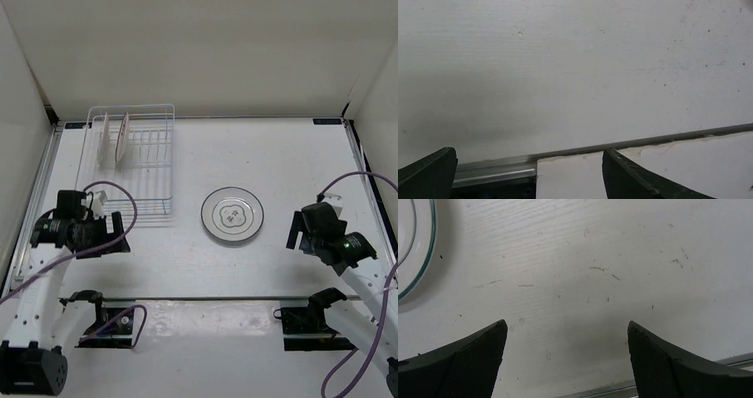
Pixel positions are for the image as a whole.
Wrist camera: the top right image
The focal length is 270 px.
Along the tool axis, the metal rail at (495, 169) sits beyond the tool tip by 6.6 cm.
The lateral shift required before the jaws line up with the metal rail at (495, 169) is 4.2 cm left.
